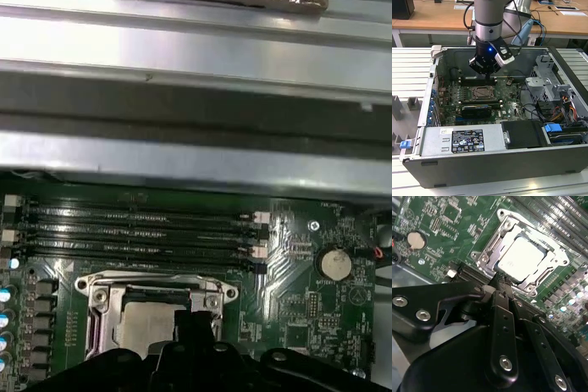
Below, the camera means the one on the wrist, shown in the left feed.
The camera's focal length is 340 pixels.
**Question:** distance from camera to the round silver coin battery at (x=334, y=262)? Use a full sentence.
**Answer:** The distance between the lens and the round silver coin battery at (x=334, y=262) is 0.220 meters.

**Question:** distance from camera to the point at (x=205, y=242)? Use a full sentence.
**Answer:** The distance between the lens and the point at (x=205, y=242) is 0.214 meters.

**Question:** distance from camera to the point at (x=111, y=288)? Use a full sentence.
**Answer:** The distance between the lens and the point at (x=111, y=288) is 0.202 meters.

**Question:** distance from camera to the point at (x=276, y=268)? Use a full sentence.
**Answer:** The distance between the lens and the point at (x=276, y=268) is 0.221 meters.

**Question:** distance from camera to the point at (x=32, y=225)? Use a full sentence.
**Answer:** The distance between the lens and the point at (x=32, y=225) is 0.197 meters.

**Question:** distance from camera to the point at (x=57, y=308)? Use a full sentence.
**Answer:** The distance between the lens and the point at (x=57, y=308) is 0.202 meters.

